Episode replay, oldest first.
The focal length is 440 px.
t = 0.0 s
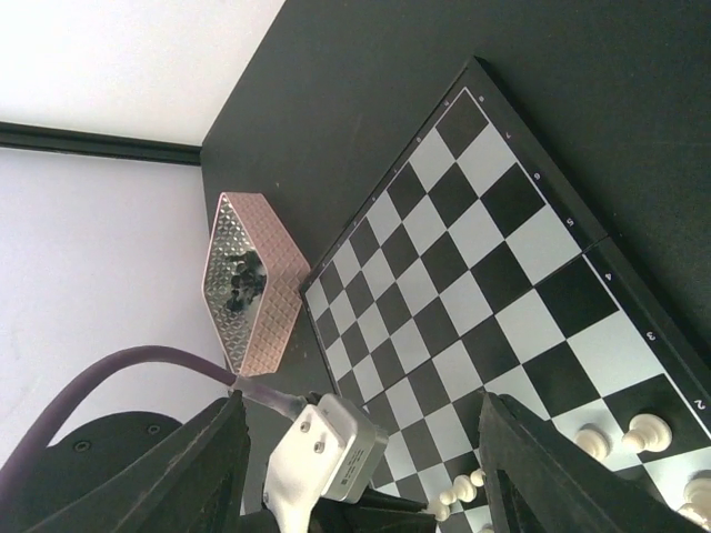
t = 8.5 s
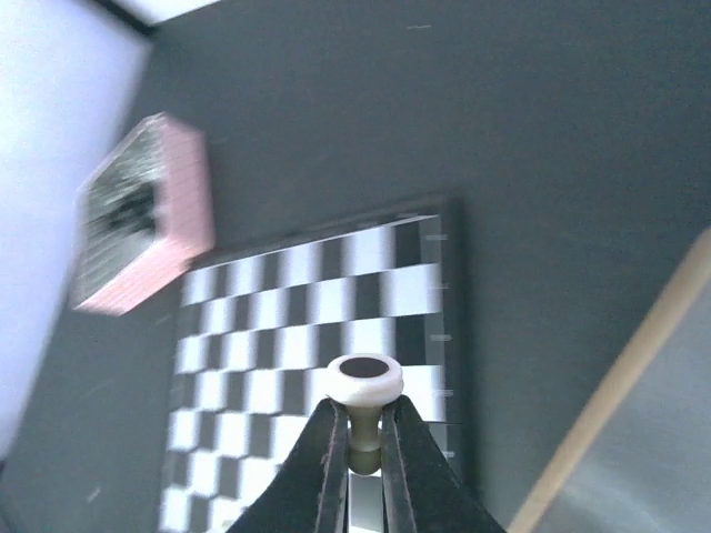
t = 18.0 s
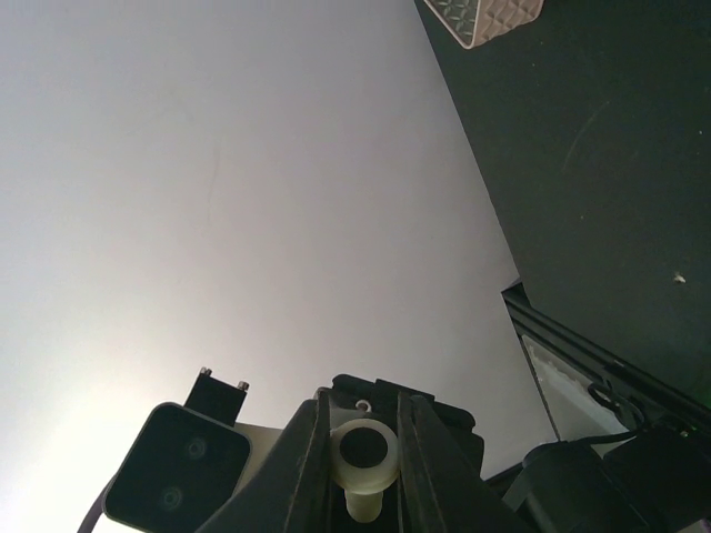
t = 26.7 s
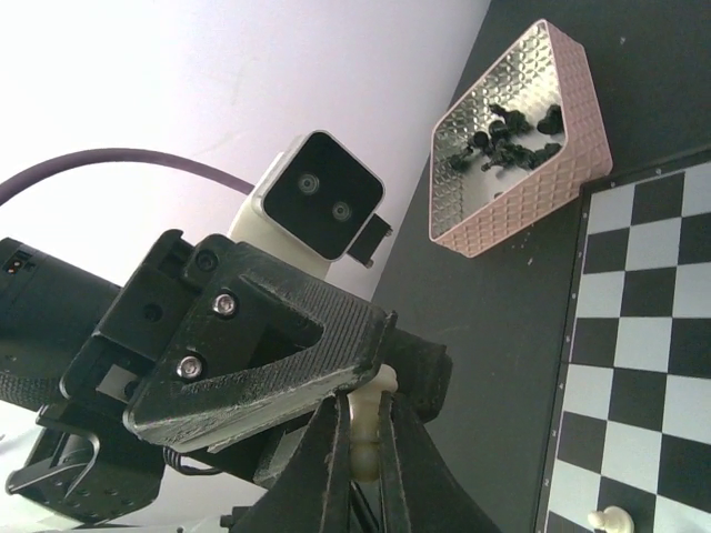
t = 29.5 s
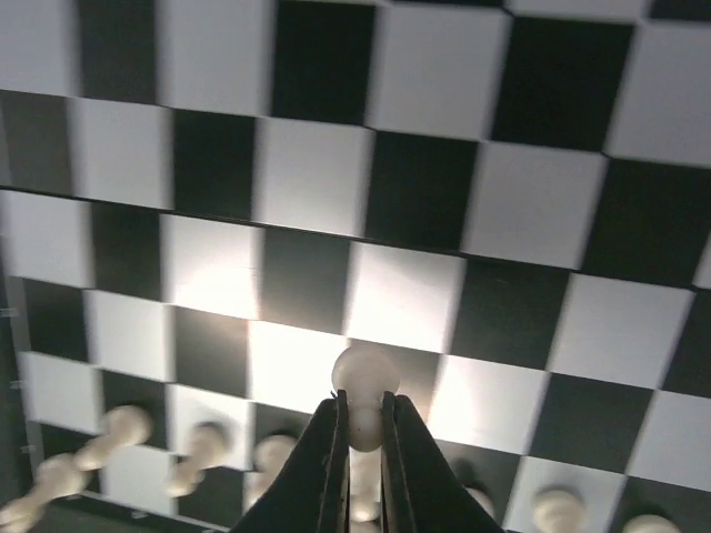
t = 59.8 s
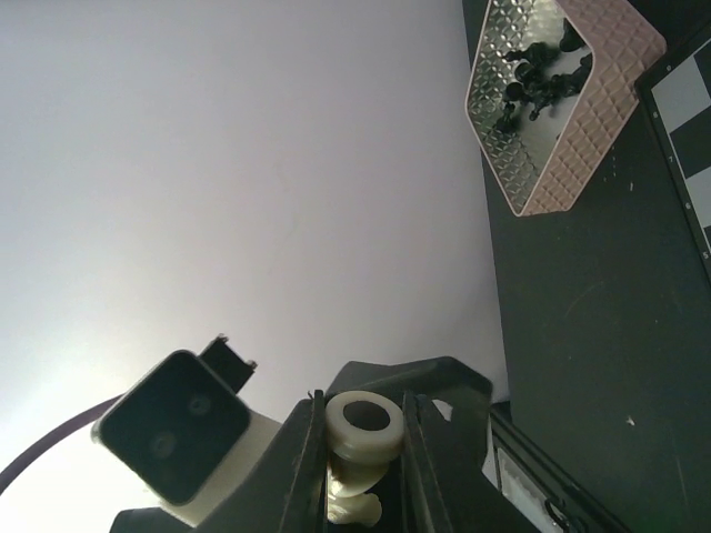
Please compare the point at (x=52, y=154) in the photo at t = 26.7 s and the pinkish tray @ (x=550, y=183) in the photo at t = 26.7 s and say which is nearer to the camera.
the pinkish tray @ (x=550, y=183) in the photo at t = 26.7 s
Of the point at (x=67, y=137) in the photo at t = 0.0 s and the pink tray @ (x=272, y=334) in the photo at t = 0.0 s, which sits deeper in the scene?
the point at (x=67, y=137) in the photo at t = 0.0 s
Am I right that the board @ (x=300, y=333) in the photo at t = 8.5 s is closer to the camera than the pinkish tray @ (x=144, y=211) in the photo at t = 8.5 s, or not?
yes
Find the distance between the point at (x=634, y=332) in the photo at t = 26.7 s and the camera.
26.3 cm
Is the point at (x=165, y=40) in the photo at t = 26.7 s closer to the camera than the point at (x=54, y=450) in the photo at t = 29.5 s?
no
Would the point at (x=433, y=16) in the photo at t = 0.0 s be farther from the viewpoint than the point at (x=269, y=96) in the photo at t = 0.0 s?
no
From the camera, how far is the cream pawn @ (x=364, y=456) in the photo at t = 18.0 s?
8.1 cm
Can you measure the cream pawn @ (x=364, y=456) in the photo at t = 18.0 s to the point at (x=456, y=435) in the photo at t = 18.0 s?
8.5 cm
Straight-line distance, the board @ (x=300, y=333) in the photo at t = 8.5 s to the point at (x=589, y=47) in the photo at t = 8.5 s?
26.6 cm
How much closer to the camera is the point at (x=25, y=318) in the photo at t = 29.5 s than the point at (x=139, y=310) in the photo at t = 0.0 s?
55.6 cm
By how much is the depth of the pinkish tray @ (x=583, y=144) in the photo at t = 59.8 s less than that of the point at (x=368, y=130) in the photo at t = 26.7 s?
33.0 cm
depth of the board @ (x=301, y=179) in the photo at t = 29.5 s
12.8 cm
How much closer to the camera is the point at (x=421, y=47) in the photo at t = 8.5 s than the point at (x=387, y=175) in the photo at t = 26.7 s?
34.8 cm
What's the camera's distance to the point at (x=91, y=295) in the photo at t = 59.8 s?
62.0 cm
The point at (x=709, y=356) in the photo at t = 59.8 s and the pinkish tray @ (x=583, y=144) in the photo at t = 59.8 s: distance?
17.2 cm
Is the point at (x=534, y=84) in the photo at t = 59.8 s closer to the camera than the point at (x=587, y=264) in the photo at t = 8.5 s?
no
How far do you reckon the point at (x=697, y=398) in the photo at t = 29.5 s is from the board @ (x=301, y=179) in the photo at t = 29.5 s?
13.3 cm
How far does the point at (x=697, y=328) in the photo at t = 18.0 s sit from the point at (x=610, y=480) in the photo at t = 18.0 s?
12.3 cm
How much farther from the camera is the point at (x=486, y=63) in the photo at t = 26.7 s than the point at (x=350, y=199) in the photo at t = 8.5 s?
22.7 cm
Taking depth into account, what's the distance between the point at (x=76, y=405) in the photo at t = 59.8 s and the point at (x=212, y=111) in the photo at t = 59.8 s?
47.2 cm
